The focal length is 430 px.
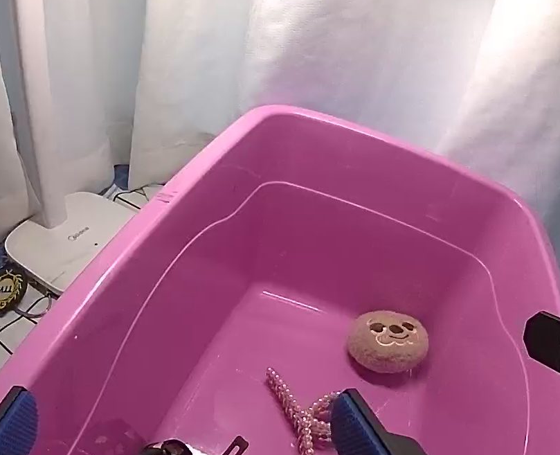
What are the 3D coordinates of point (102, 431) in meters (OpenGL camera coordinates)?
(-0.095, -0.113, -0.201)

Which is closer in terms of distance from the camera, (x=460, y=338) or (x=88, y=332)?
(x=88, y=332)

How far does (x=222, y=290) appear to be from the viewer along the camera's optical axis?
34.7cm

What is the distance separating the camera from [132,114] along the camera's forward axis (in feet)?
1.579

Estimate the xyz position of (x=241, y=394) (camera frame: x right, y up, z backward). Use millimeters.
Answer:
(-28, -137, -334)

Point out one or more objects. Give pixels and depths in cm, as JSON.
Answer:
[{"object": "pink tub", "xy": [115, 258], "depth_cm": 19.2}]

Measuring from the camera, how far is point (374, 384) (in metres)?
0.369

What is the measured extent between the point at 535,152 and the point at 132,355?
0.329 metres

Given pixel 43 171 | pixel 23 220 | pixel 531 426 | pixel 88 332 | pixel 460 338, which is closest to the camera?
pixel 88 332

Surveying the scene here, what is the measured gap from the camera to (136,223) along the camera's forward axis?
214 millimetres

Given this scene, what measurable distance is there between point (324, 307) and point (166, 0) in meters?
0.337

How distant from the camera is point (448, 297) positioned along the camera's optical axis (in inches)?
14.59

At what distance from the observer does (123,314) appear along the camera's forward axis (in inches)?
7.99

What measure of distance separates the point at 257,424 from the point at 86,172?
0.340 meters

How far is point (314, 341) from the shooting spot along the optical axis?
1.288ft

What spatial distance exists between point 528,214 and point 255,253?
9.86 inches

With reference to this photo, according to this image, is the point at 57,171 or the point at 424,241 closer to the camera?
the point at 424,241

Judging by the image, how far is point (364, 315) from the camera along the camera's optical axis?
0.389 m
